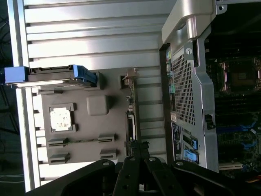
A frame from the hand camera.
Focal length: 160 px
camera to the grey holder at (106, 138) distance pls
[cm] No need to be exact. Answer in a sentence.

The camera is 34 cm from the grey holder at (106, 138).

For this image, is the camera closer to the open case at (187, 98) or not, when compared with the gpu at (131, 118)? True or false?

true

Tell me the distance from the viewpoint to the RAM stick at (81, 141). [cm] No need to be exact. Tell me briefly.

Depth: 35 cm.

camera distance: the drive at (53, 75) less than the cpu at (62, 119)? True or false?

true

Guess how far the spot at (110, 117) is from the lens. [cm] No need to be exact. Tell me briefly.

Roughly 37 cm.

